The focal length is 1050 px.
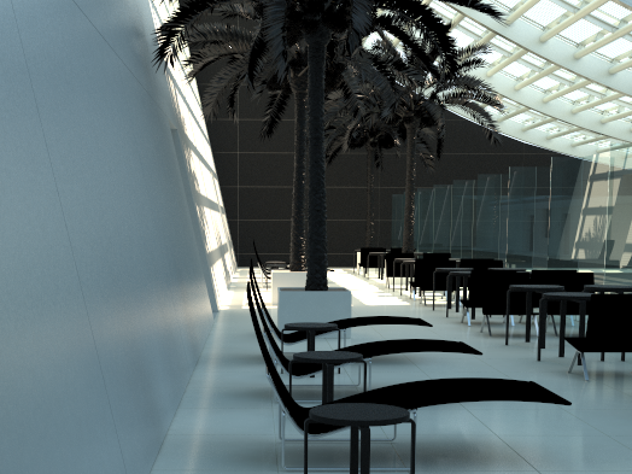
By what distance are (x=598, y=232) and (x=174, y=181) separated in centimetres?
659

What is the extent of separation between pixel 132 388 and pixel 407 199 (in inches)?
878

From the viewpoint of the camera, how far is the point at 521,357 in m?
12.5

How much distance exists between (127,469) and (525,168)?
1573 cm

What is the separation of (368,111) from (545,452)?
69.7 feet

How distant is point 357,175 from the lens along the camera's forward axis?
39752 millimetres

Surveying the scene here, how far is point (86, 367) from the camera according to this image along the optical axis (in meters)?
5.14

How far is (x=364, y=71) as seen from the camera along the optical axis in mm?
19049

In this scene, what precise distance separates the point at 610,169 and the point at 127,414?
10.2 metres

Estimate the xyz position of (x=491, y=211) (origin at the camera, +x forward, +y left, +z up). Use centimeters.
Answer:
(2316, -377, 51)

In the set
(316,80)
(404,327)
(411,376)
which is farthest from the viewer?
(404,327)

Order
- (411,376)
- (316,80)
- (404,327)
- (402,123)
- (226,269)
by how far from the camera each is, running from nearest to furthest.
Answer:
1. (411,376)
2. (316,80)
3. (404,327)
4. (226,269)
5. (402,123)

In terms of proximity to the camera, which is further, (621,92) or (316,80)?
(621,92)

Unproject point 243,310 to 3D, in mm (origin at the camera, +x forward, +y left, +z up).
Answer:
(19188, 1335, -1346)

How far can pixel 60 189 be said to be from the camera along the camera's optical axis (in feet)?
18.5

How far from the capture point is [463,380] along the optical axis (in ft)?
24.1

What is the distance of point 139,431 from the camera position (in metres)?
6.35

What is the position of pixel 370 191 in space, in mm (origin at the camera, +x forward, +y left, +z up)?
(36640, -1861, 1523)

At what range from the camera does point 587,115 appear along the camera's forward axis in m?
33.5

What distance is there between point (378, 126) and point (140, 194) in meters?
29.6

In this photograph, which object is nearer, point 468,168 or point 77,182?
point 77,182

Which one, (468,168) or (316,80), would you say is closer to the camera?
(316,80)

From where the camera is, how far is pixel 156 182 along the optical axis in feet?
38.6
